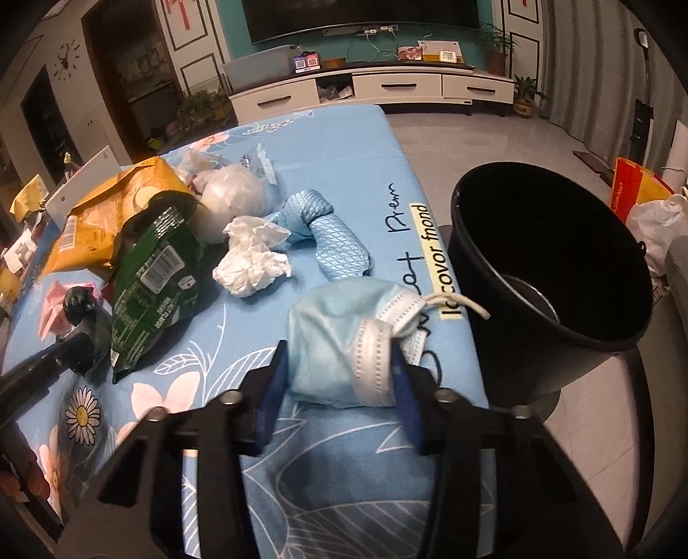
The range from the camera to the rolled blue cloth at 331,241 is 171 millimeters.
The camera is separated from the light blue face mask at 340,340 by 103 millimeters.
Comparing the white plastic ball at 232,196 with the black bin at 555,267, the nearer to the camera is the white plastic ball.
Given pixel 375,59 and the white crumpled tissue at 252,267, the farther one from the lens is pixel 375,59.
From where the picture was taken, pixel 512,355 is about 157 millimeters away.
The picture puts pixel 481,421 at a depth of 64 millimeters.
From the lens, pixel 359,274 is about 162 millimeters away.
